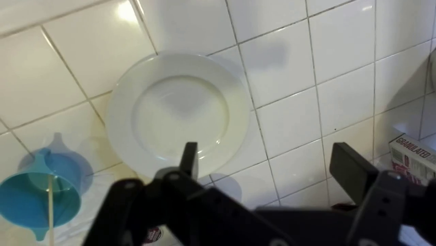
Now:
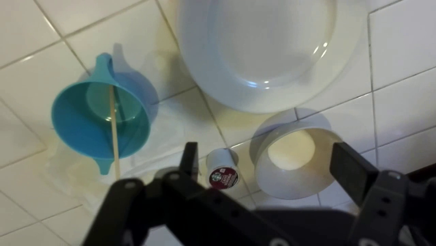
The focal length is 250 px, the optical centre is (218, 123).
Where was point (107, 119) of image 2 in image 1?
[46, 189]
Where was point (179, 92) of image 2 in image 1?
[111, 165]
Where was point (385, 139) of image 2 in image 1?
[285, 193]
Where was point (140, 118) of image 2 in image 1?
[76, 189]
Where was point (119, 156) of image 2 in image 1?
[54, 225]
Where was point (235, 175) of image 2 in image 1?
[158, 231]
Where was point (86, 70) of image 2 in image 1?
[29, 152]
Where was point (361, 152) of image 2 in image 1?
[268, 203]
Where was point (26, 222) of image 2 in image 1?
out of view
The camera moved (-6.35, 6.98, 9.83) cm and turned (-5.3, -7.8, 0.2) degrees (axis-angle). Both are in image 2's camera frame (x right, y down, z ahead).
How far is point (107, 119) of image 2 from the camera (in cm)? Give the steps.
In image 1: (46, 189)
Lens distortion: small
Without the rotation = (46, 189) rotated by (5.3, 7.8, -0.2) degrees = (95, 161)
Disparity in y = 161 - 119 = 42 px
Pixels from centre = 161 - 123 = 38 px
Depth = (focal length · move down - pixels from centre · move ahead) / disparity = (250 · 6.98 - 38 · 9.83) / 42 = (1745 - 373.54) / 42 = 1371.46 / 42 = 32.7 cm
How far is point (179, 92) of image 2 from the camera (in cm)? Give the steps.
In image 1: (111, 165)
Lens distortion: small
Without the rotation = (111, 165) rotated by (5.3, 7.8, -0.2) degrees = (150, 140)
Disparity in y = 140 - 92 = 48 px
Pixels from centre = 140 - 123 = 17 px
Depth = (focal length · move down - pixels from centre · move ahead) / disparity = (250 · 6.98 - 17 · 9.83) / 48 = (1745 - 167.11) / 48 = 1577.89 / 48 = 32.9 cm
